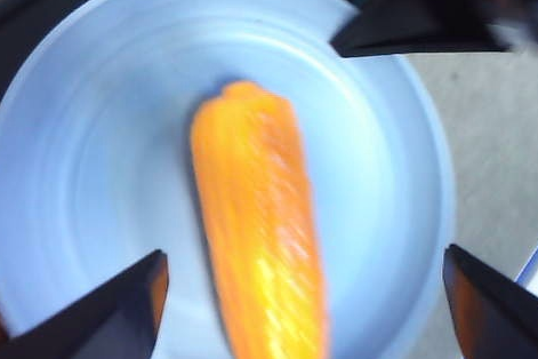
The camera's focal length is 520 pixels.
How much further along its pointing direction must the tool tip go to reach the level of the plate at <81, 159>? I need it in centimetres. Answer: About 12.0 centimetres.
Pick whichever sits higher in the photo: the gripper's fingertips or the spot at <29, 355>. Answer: The gripper's fingertips are higher in the photo.
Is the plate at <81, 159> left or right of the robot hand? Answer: Easy: left.
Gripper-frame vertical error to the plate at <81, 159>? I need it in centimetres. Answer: Go 2.5 centimetres down.
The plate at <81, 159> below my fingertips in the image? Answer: No.
